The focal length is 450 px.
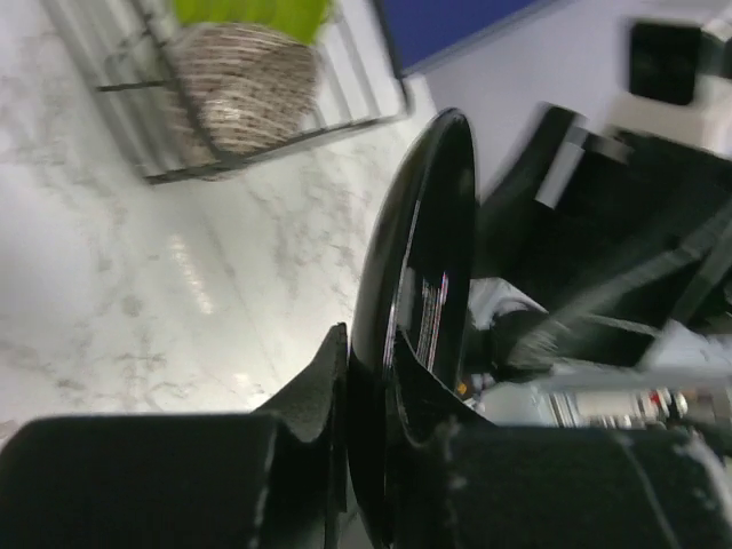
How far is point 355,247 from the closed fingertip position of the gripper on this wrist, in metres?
0.354

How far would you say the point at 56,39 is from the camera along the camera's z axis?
0.281m

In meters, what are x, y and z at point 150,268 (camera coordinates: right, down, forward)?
(-0.152, -0.006, 0.306)

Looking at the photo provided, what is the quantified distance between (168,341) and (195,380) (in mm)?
34

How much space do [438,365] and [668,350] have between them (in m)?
0.395

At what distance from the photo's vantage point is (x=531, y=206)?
0.242 meters

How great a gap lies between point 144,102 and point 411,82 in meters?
0.459

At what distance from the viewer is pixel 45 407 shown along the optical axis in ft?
0.801

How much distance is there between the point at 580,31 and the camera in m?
0.652

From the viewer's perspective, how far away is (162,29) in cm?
34.5

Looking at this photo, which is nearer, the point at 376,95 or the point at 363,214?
the point at 363,214

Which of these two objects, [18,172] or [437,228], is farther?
[18,172]

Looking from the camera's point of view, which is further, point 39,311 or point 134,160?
point 134,160

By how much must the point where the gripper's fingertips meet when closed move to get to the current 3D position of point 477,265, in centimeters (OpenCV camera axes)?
(5.7, -2.4, 8.6)

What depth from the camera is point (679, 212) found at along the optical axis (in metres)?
0.184

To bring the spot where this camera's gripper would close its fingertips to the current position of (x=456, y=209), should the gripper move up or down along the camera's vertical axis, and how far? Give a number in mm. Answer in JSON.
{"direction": "up", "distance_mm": 48}

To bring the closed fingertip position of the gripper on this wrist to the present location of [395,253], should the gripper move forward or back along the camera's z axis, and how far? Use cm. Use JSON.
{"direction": "back", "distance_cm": 4.5}

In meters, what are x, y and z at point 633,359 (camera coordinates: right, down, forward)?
(0.121, 0.039, 0.206)

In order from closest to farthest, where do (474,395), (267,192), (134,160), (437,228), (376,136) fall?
(437,228) < (134,160) < (267,192) < (376,136) < (474,395)

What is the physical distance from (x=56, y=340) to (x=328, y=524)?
0.845 feet

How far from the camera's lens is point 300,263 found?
1.394ft

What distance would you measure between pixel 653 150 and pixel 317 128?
0.345 meters

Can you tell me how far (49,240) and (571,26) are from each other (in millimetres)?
714

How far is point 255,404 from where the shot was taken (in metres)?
0.357

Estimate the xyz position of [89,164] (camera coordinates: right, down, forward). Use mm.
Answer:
(-181, -72, 285)

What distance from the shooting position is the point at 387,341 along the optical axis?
0.101 m

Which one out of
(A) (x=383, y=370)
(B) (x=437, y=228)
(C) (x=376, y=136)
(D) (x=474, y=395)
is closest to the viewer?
(A) (x=383, y=370)
